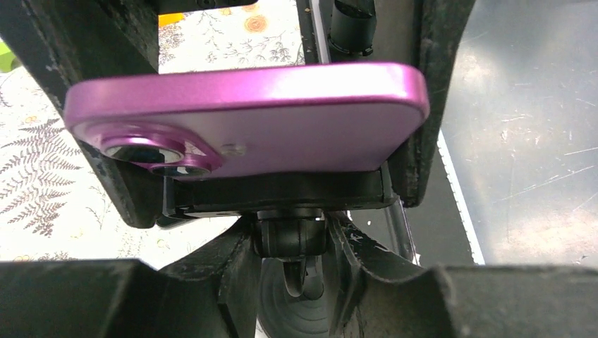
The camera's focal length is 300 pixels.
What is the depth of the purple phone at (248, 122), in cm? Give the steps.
Actual size ≈ 6.6 cm
Edge pixels: (71, 132), (428, 113)
Size in the image = √((428 − 71)² + (132 − 113)²) = 358 px
Distance = focal length × actual size / size in the image = 300 × 6.6 / 358 = 5.5 cm
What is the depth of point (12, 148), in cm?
36.3
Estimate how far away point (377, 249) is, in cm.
8.7
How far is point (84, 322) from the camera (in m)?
0.03
